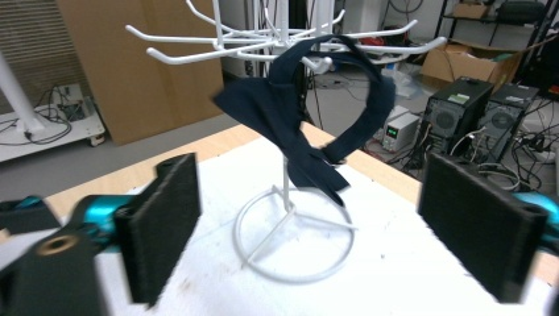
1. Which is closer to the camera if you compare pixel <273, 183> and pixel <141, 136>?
Pixel <273, 183> is closest.
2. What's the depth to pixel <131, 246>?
The depth is 2.5 inches.
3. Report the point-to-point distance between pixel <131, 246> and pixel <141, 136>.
It comes to 75.7 inches.
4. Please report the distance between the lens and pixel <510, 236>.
Roughly 2.6 inches.
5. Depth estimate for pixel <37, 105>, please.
Close to 75.9 inches.
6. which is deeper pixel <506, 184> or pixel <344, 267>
That would be pixel <506, 184>.
